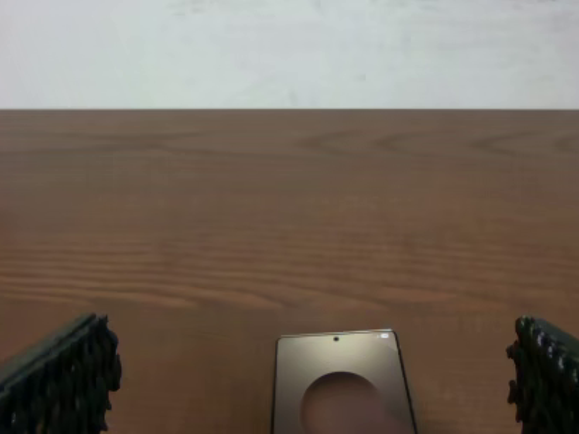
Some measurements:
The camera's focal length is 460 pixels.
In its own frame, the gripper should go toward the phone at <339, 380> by 10 mm to the right and 150 mm down.
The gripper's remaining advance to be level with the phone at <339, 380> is 117 mm.
